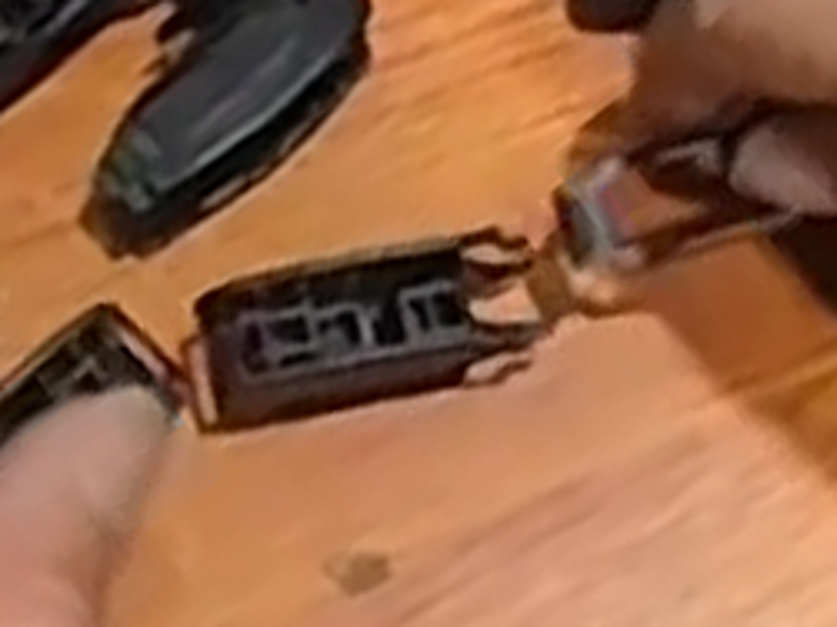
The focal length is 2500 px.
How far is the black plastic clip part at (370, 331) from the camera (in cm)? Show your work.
Edges: (193, 372), (540, 303)
Real size ≈ 5.1 cm
Size in pixels = √((540 - 193)² + (372 - 303)²) = 354 px
Depth = focal length · real size / size in pixels = 2500 · 5.1 / 354 = 36.0 cm
